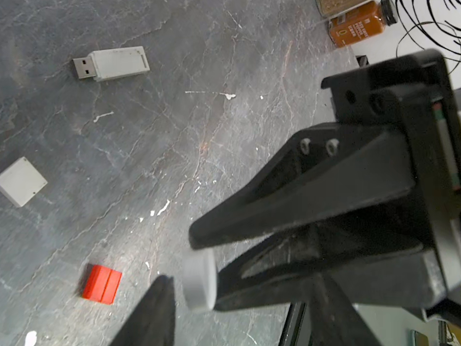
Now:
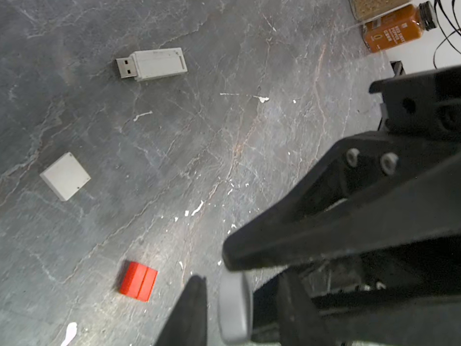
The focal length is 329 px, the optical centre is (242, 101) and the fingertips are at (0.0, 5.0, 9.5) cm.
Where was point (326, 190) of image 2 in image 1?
[282, 177]
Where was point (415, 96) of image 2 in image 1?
[354, 88]
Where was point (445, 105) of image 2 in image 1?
[374, 93]
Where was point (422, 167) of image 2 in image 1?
[354, 148]
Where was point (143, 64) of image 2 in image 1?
[102, 64]
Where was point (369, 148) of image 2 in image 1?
[318, 137]
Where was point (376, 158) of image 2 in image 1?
[323, 144]
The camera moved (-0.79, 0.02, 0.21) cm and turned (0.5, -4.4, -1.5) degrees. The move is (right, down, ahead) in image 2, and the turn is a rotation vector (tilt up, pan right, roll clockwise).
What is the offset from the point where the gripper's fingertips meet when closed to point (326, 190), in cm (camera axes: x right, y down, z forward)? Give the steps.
Same point in image 1: (282, 177)
Lens distortion: small
Without the rotation = (282, 177) rotated by (-0.5, 4.4, 1.5) degrees = (306, 182)
Disparity in x = 306 - 326 = -20 px
Pixels from centre = 306 - 242 = 64 px
Depth = (focal length × move right - pixels from centre × move ahead) / disparity = (329 × (-0.79) - 64 × 0.21) / (-20) = (-259.91 - 13.44) / (-20) = -273.35 / (-20) = 13.7 cm
Right of the camera ≈ 3.5 cm
Down from the camera ≈ 3.5 cm
Offset = (right, down, depth) - fingertips = (3.5, 3.5, 13.7) - (0.0, 5.0, 9.5) = (3.5, -1.5, 4.2) cm
Between the fingers? no
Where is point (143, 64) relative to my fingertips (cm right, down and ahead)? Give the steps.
Same point in image 1: (102, 64)
Lens distortion: small
Without the rotation = (102, 64) rotated by (-0.5, 4.4, 1.5) degrees = (132, 65)
Disparity in x = 132 - 143 = -11 px
Pixels from centre = 132 - 242 = -110 px
Depth = (focal length × move right - pixels from centre × move ahead) / disparity = (329 × (-0.79) - (-110) × 0.21) / (-11) = (-259.91 - (-23.1)) / (-11) = -236.81 / (-11) = 21.5 cm
Right of the camera = (x - centre x) × depth / focal length = (143 - 242) × 21.5 / 329 = -6.5 cm
Down from the camera = (y - centre y) × depth / focal length = (64 - 101) × 21.5 / 329 = -2.4 cm
Offset = (right, down, depth) - fingertips = (-6.5, -2.4, 21.5) - (0.0, 5.0, 9.5) = (-6.5, -7.4, 12.0) cm
Between the fingers? no
